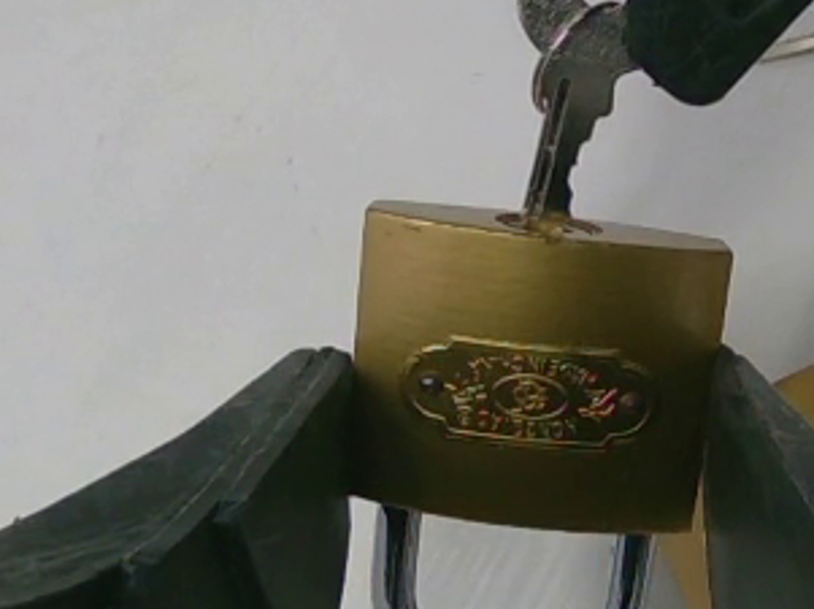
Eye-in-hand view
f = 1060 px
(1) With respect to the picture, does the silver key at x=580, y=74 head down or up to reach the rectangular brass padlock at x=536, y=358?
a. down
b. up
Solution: a. down
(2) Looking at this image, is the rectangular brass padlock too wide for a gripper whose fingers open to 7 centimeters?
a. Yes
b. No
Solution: b. No
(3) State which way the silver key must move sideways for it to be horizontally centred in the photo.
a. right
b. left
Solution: b. left
